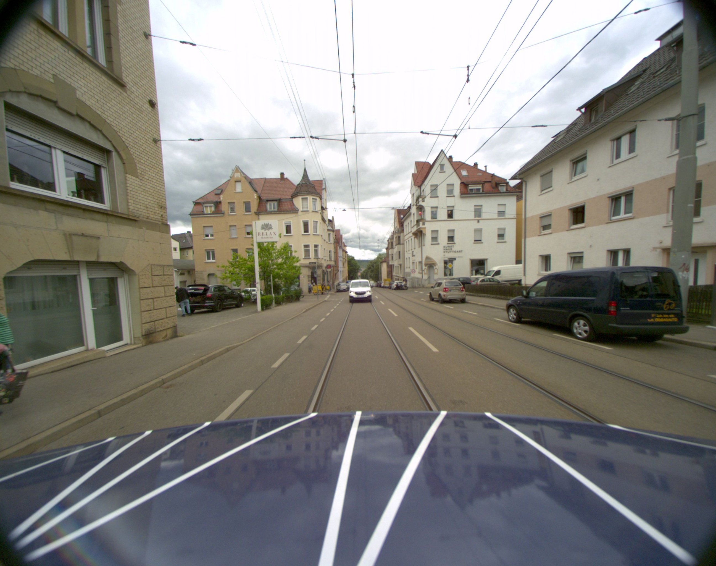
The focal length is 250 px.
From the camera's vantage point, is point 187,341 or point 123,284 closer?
point 123,284

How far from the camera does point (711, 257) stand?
30.8 feet

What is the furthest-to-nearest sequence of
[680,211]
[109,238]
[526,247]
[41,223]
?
1. [526,247]
2. [680,211]
3. [109,238]
4. [41,223]

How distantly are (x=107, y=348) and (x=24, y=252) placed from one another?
270cm

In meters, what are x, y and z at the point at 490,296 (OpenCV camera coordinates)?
(9.46, 0.77, 18.11)

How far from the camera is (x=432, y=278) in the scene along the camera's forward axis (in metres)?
36.1

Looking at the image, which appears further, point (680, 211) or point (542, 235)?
point (542, 235)

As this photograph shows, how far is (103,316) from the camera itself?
6095 millimetres

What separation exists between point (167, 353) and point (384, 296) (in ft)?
71.3

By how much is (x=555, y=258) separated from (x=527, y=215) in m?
4.48

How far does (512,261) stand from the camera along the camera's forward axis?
34256 millimetres

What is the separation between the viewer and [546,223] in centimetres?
1782

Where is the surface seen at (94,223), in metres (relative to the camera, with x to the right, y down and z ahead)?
(-5.66, -1.33, 5.37)

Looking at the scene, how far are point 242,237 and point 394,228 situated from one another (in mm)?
39506

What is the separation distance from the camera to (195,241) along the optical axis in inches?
1370

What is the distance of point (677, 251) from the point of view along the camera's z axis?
696cm

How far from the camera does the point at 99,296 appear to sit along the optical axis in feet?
20.0

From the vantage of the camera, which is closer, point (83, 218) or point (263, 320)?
point (83, 218)

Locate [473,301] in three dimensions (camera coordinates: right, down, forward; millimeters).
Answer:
(7995, 1103, 17592)

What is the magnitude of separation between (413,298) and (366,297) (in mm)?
6534

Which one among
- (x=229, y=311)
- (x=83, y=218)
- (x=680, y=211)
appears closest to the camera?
(x=83, y=218)

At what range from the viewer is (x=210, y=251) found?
124 ft

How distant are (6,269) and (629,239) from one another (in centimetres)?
2075
